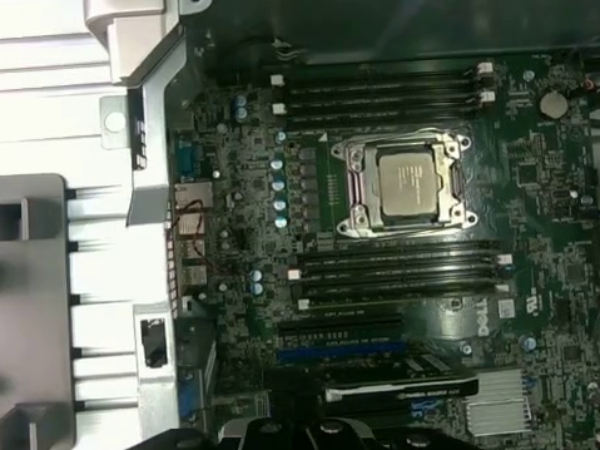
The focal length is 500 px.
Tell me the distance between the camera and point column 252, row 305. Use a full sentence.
The z-distance from the camera to point column 252, row 305 is 14.0 in.
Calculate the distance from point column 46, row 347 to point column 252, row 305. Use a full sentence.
The actual distance between point column 46, row 347 and point column 252, row 305 is close to 6.1 in.
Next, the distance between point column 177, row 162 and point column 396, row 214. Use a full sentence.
The Euclidean distance from point column 177, row 162 to point column 396, row 214 measures 6.2 in.
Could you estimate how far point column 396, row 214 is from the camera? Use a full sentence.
From where the picture was taken, point column 396, row 214 is about 14.1 in away.
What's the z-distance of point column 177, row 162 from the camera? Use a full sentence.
Measured from the camera, point column 177, row 162 is 13.4 in away.
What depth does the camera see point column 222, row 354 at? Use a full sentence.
From where the picture was taken, point column 222, row 354 is about 13.9 in away.
